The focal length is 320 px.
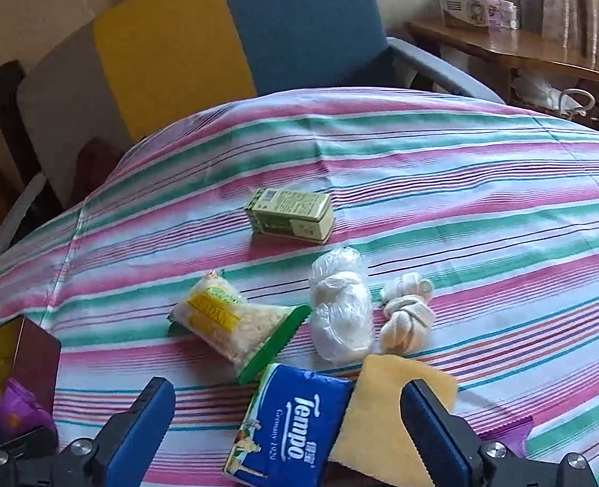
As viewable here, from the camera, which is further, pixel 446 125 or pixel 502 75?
pixel 502 75

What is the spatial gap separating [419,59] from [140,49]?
27.51 inches

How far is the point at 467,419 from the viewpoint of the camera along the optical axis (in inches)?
6.03

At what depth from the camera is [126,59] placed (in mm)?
691

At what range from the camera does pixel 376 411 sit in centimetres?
14.1

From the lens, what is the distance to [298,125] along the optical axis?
0.358 meters

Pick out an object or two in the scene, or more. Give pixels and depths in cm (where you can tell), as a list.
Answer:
- blue Tempo tissue pack (289,442): 14.4 cm
- yellow sponge (387,422): 13.6 cm
- wooden desk (525,52)
- green box (292,217): 26.4 cm
- yellow snack bag (235,322): 19.1 cm
- blue-yellow-grey armchair (235,35): 69.6 cm

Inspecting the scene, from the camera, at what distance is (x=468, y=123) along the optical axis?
1.186 ft

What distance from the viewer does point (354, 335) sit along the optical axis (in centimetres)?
18.2

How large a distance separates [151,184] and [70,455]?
0.373 m

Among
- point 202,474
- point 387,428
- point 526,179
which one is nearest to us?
point 387,428

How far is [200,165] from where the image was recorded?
1.194ft

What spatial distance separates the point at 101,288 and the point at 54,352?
87mm

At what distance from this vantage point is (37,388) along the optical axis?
19.3 centimetres

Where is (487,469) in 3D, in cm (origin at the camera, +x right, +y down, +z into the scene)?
(5.0, 5.6, 5.7)

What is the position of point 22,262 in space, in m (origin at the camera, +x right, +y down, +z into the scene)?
(-0.464, 0.010, 0.395)

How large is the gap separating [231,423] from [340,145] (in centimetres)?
29.6

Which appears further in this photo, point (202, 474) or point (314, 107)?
point (314, 107)
